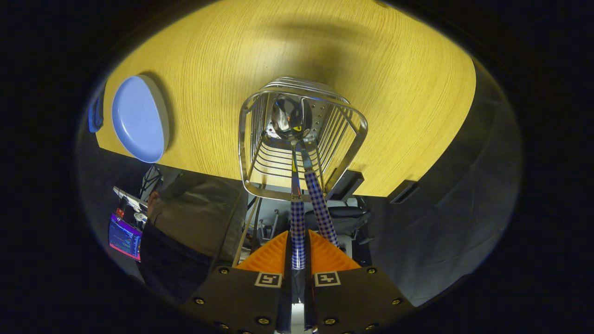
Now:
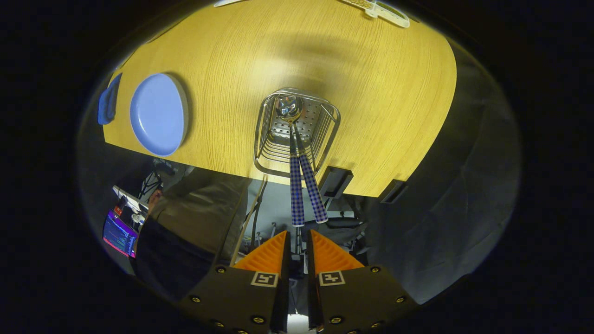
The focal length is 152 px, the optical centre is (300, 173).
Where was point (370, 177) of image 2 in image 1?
[381, 179]
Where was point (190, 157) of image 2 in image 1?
[179, 160]
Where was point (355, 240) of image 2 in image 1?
[358, 229]
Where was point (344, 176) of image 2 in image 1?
[354, 180]
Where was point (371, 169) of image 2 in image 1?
[383, 170]
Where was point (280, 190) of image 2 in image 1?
hidden
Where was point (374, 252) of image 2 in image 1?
[376, 243]
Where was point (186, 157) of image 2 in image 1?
[174, 161]
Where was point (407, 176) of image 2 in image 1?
[419, 176]
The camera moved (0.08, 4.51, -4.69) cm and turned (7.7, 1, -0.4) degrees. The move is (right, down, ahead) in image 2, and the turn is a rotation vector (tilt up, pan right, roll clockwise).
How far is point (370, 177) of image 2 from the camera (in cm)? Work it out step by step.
In image 1: (381, 179)
Lens distortion: too large to triangulate
Depth ≈ 36.1 cm
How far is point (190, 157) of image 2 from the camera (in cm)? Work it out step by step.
In image 1: (179, 160)
Lens distortion: too large to triangulate
Depth ≈ 29.4 cm
